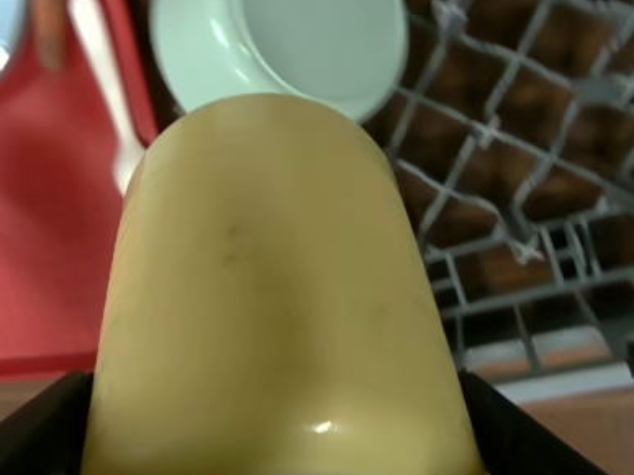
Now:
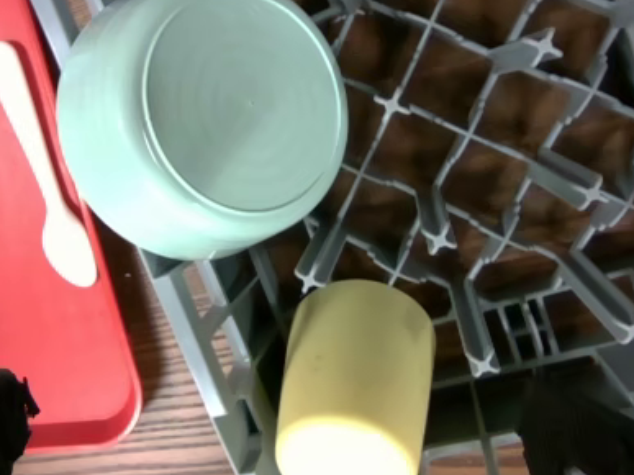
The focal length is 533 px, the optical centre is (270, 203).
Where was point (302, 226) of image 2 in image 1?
hidden
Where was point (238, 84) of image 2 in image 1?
out of view
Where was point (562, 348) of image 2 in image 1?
[604, 269]
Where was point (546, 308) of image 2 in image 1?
[590, 233]
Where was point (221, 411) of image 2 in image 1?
hidden
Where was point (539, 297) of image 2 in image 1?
[583, 220]
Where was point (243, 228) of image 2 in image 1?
hidden
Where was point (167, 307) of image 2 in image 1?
hidden
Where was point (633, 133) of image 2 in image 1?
out of view
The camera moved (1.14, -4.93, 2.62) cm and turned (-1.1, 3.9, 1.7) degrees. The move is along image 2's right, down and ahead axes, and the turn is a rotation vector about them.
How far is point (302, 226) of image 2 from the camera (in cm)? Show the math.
In image 1: hidden, so can't triangulate
Depth by eye: about 29.9 cm
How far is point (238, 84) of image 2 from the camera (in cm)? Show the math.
In image 1: out of view, so can't triangulate
Depth by eye: about 19.0 cm
